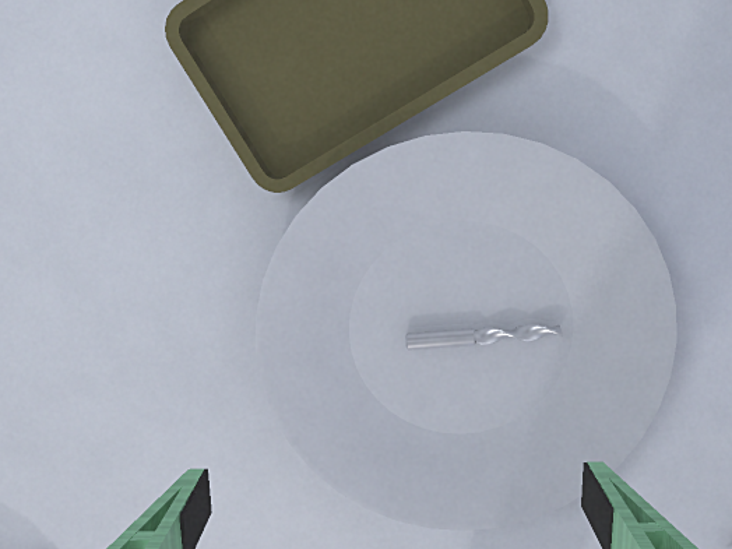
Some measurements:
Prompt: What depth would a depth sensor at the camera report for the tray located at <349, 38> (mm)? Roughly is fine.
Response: 281 millimeters

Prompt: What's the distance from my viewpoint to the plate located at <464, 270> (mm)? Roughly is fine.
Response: 302 millimeters

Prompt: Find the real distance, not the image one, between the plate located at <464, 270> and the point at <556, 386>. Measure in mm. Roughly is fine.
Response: 76 millimeters

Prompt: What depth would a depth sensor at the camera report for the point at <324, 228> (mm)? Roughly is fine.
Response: 287 millimeters

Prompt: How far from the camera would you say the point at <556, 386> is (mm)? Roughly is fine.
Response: 313 millimeters

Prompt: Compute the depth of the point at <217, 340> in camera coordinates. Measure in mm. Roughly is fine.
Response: 323 millimeters

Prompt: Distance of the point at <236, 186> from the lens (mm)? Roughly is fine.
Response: 303 millimeters

